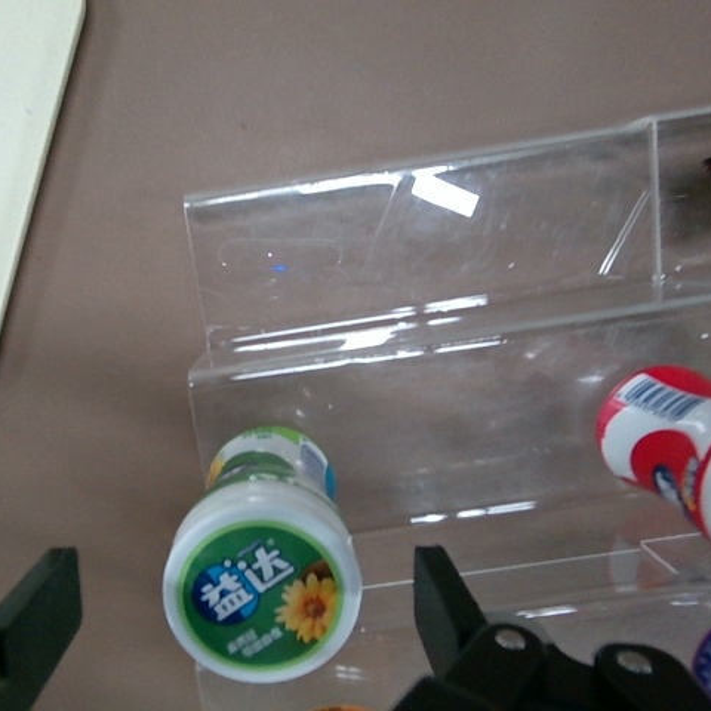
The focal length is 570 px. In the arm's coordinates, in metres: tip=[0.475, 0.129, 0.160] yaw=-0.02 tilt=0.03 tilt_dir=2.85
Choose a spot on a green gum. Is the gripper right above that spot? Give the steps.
Green gum: pixel (259, 588)
Going straight down, the gripper lands at: (252, 552)
Gap right in the picture ≈ 0.002 m
Gap up in the picture ≈ -0.010 m
Picture right, in the arm's axes = (cos(yaw), sin(yaw)) = (cos(-0.02), sin(-0.02)) = (1.000, -0.020)
Picture up, in the arm's axes = (-sin(yaw), cos(yaw)) = (0.020, 1.000)
Move = gap right * picture right + gap up * picture up = 0.002 * (1.000, -0.020) + (-0.010) * (0.020, 1.000) = (0.002, -0.010) m
New position = tip + move = (0.475, 0.129) + (0.002, -0.010) = (0.477, 0.119) m
Distance to move = sqrt(0.002^2 + (-0.010)^2) = 0.010 m
Lined up (within 0.02 m)? 0.010 < 0.02, so yes
